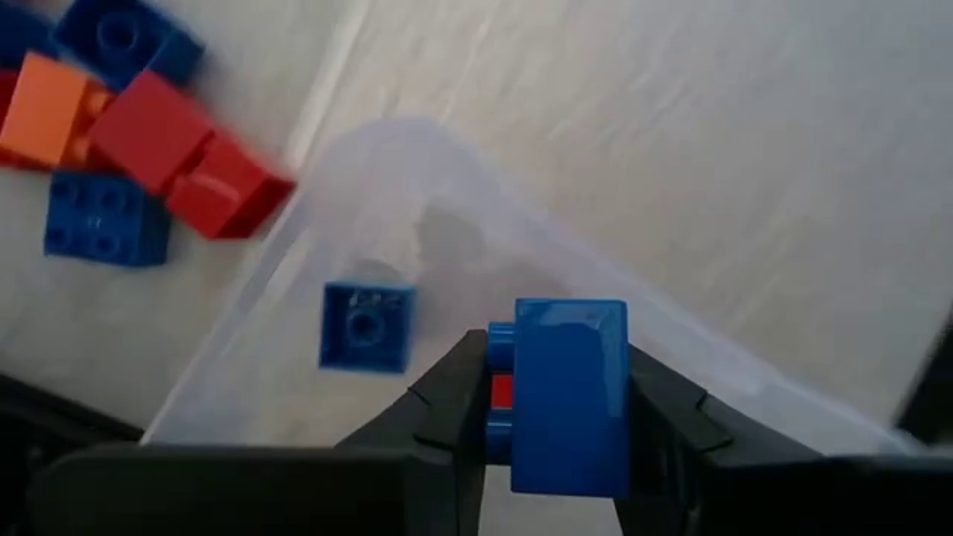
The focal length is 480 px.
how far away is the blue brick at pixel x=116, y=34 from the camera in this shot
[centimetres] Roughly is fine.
It's 16 cm away.

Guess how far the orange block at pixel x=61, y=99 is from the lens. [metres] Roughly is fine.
Its depth is about 0.15 m.

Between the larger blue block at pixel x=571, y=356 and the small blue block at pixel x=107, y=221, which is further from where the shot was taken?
It would be the small blue block.

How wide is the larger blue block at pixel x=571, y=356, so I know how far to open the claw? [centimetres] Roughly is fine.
I'd estimate 2 cm.

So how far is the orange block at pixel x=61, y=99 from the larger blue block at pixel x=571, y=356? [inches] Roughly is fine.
approx 7 in

